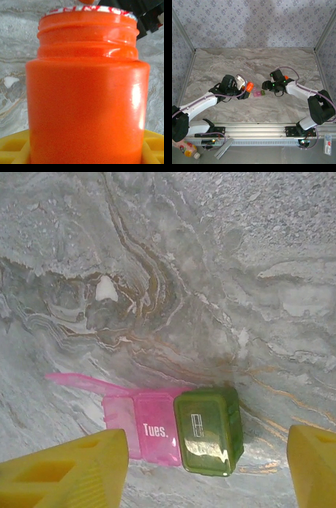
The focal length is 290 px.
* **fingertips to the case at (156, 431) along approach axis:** 0.049 metres
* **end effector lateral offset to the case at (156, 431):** Left 0.027 metres
